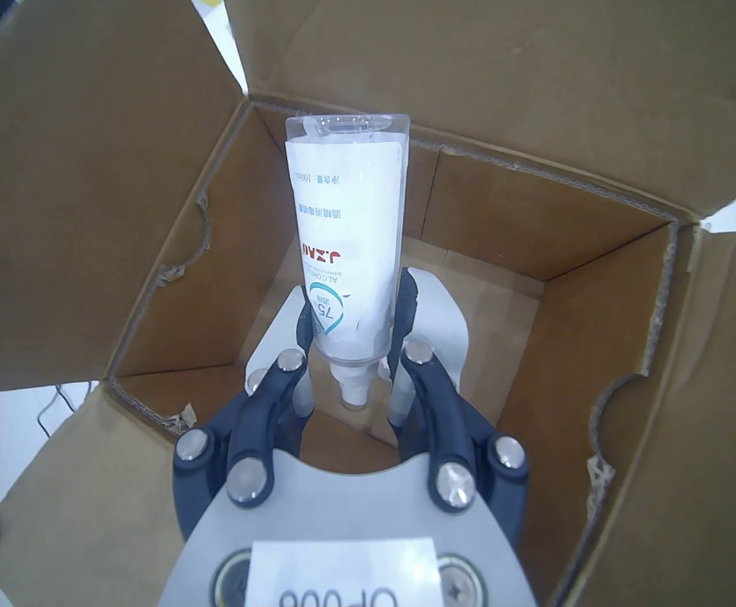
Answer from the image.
- How far apart, point to point, are the white label at column 345, row 219 and the surface at column 117, row 486, in cm?
= 18.0
- Between the surface at column 377, row 280 and the surface at column 70, row 189, how far is it, in cm?
= 14.8
- how far is the surface at column 567, row 187 from the surface at column 405, row 402 in real life
Answer in cm.
= 17.4
- Is distance camera to the surface at column 117, row 486 smaller than 6.7 cm?
= no
- How far back from the lens is the white label at column 345, row 219, in cm?
= 9.2
- Work out whether the surface at column 405, row 402 or the surface at column 254, row 587 is the more distant one.
= surface at column 405, row 402
- Depth reading at the surface at column 491, row 268, in cm?
= 30.0
